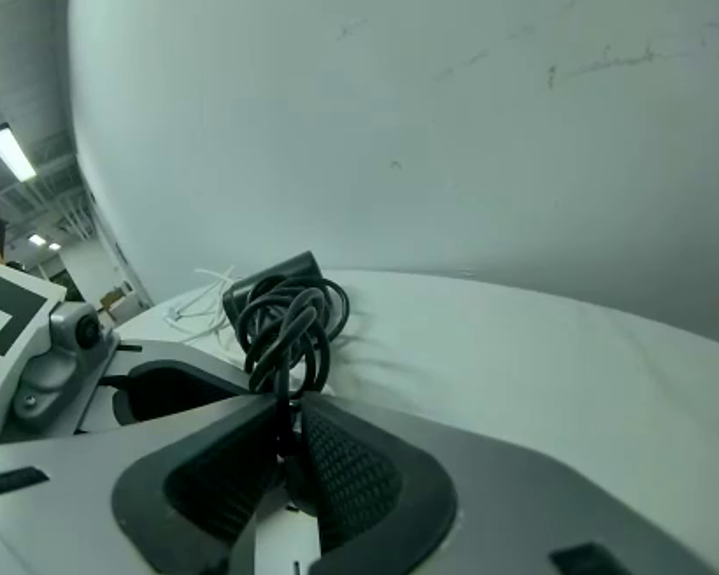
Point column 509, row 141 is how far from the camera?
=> Roughly 19.7 centimeters
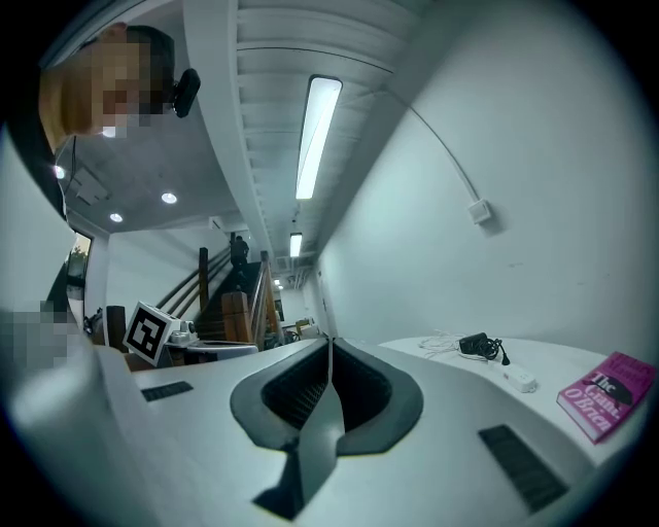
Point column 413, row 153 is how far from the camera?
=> Roughly 82.1 centimeters
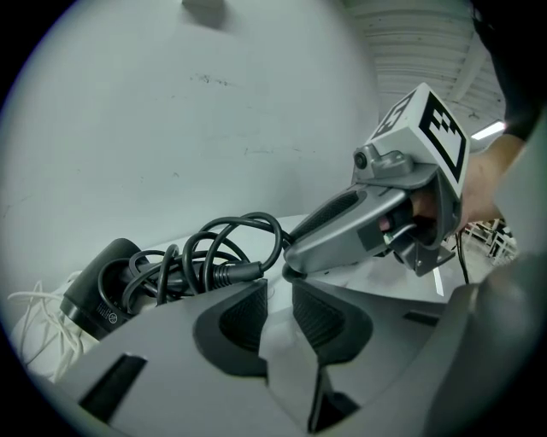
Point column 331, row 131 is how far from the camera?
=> Roughly 49.3 centimeters
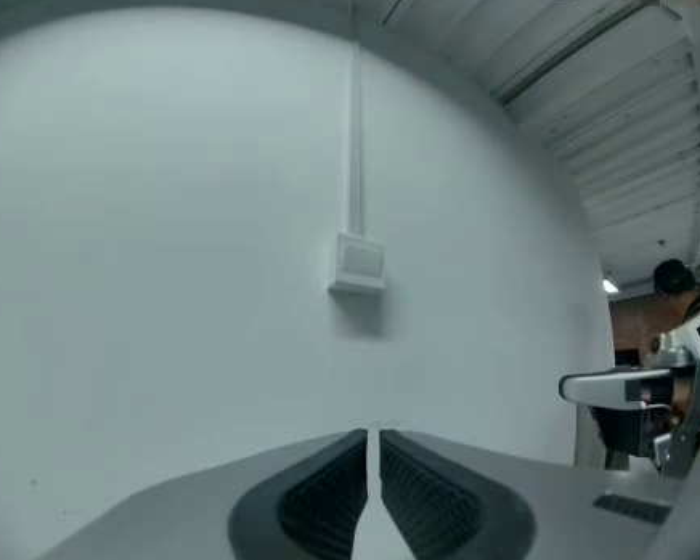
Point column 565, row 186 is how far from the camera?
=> Roughly 133.2 centimeters
